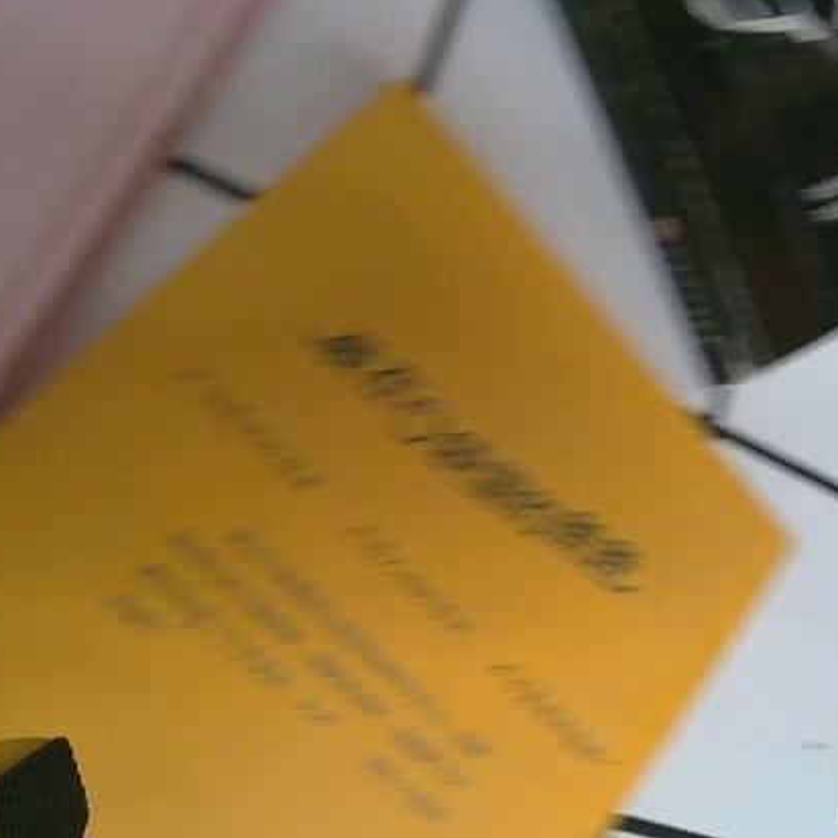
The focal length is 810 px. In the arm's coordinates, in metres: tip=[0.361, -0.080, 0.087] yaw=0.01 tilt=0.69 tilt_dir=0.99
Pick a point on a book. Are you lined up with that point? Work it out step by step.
Book: pixel (363, 568)
Going straight down, the gripper lands at: (326, 701)
Gap right in the image: about 0.006 m
Gap up in the image: about 0.025 m
Image right, in the arm's axes = (cos(yaw), sin(yaw)) = (cos(0.01), sin(0.01)) = (1.000, 0.010)
Image up, in the arm's axes = (-sin(yaw), cos(yaw)) = (-0.010, 1.000)
Move = gap right * image right + gap up * image up = 0.006 * (1.000, 0.010) + 0.025 * (-0.010, 1.000) = (0.006, 0.025) m
New position = tip + move = (0.361, -0.080) + (0.006, 0.025) = (0.367, -0.055) m
Distance to move = sqrt(0.006^2 + 0.025^2) = 0.026 m
Lined up (within 0.02 m)? 0.026 >= 0.02, so no
